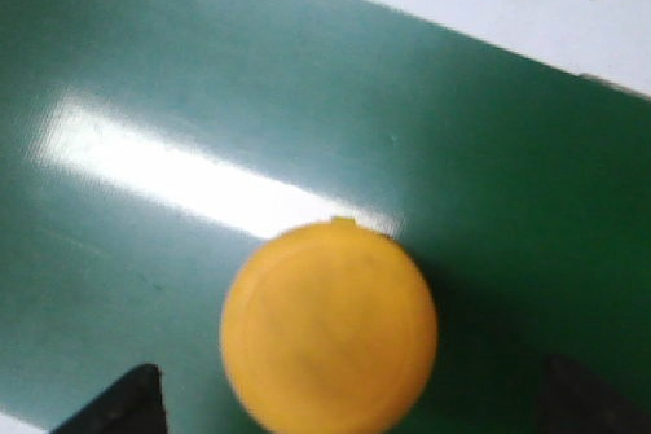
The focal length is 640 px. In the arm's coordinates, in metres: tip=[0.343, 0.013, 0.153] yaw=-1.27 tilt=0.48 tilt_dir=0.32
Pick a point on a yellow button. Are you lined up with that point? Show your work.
Yellow button: pixel (330, 331)
Where the gripper would land: (364, 401)
Error right in the image ≈ -0.006 m
Error up in the image ≈ 0.013 m
Image right, in the arm's axes = (cos(yaw), sin(yaw)) = (cos(-1.27), sin(-1.27)) = (0.296, -0.955)
Image up, in the arm's axes = (-sin(yaw), cos(yaw)) = (0.955, 0.296)
Move = error right * image right + error up * image up = -0.006 * (0.296, -0.955) + 0.013 * (0.955, 0.296) = (0.011, 0.010) m
New position = tip + move = (0.343, 0.013) + (0.011, 0.010) = (0.354, 0.023) m
Distance to move = sqrt(0.011^2 + 0.010^2) = 0.015 m
Lined up (within 0.02 m)? 0.015 < 0.02, so yes
